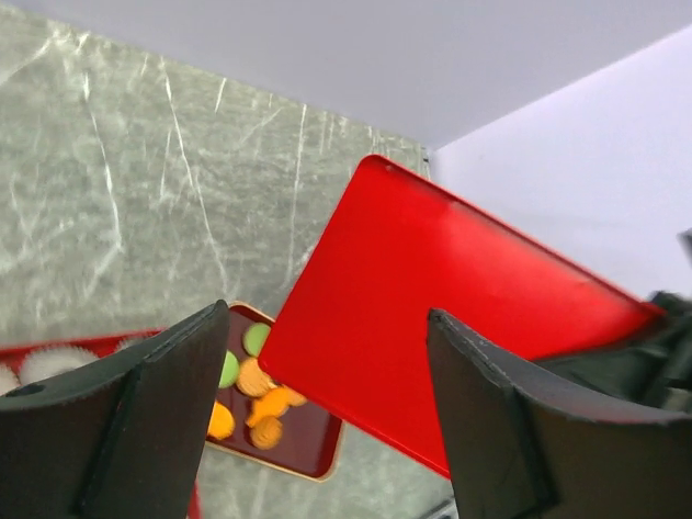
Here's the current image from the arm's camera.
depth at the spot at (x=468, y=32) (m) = 0.62
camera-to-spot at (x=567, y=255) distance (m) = 0.79
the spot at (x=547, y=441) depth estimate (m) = 0.06
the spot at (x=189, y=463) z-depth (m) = 0.11
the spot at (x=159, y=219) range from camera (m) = 0.51
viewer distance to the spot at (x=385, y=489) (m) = 0.66
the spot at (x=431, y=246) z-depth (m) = 0.31
